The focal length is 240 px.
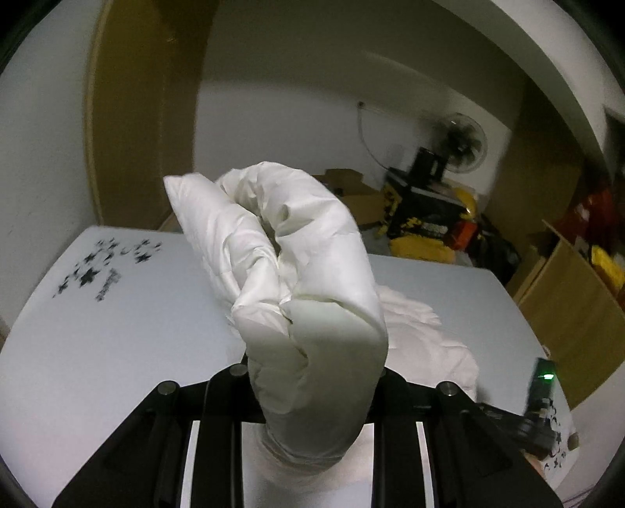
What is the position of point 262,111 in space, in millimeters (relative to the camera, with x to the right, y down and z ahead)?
(-300, -1013, 1359)

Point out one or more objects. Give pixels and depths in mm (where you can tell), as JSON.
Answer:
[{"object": "green light", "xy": [549, 376]}, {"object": "wooden door", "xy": [145, 117], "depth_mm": 721}, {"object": "fan", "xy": [465, 145], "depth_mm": 1220}, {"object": "large white garment", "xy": [297, 281]}, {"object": "white table", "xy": [117, 336], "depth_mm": 311}]

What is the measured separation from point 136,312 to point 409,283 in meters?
0.608

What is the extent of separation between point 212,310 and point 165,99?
1119 millimetres

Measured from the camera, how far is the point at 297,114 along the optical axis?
54.82 inches

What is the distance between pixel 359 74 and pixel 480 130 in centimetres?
90.3

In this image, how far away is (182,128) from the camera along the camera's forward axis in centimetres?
115.5

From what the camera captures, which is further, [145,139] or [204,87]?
[204,87]

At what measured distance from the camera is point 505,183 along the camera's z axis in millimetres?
1567

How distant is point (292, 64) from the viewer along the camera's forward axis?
117.2 cm

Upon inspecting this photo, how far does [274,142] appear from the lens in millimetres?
1501

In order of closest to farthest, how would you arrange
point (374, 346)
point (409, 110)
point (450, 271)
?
1. point (374, 346)
2. point (450, 271)
3. point (409, 110)

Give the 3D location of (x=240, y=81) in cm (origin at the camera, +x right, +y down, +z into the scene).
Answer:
(-44.3, -120.0, 120.8)

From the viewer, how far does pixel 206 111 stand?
4.283 ft

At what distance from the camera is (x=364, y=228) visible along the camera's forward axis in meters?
1.482

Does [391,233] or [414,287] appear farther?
[391,233]

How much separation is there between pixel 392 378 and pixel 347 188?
1.505m

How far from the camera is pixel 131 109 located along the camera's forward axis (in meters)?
0.598
